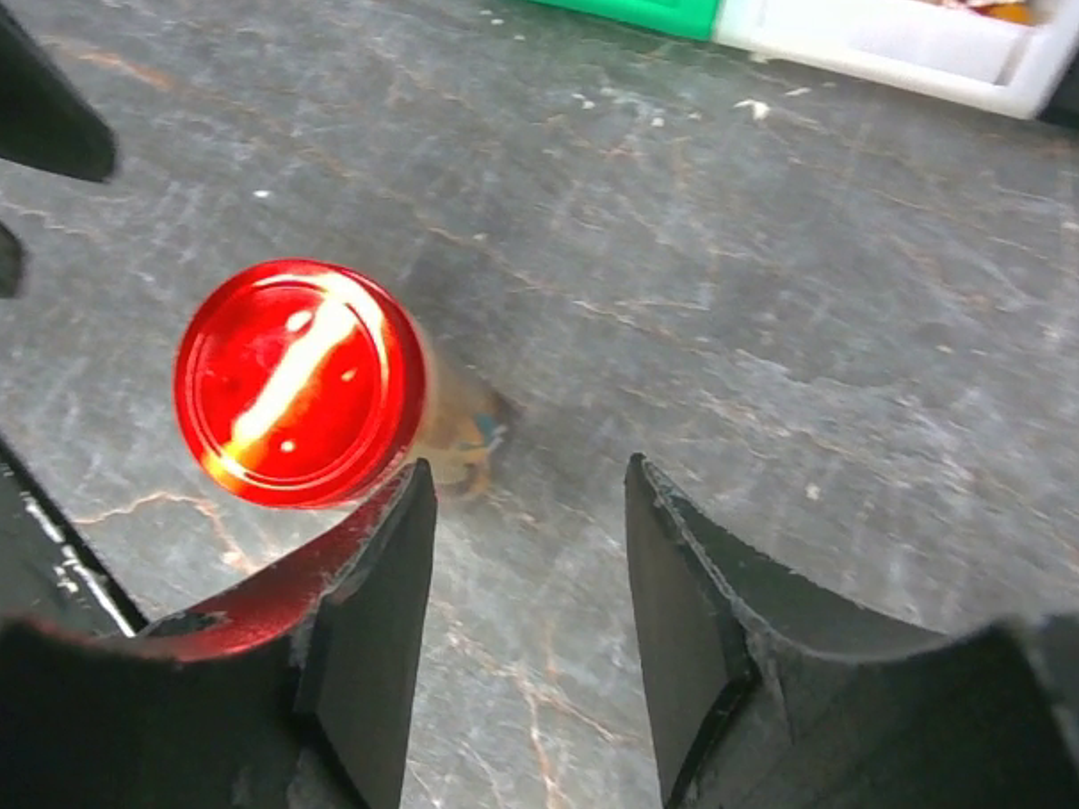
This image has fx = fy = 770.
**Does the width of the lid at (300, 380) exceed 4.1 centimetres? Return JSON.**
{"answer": true}

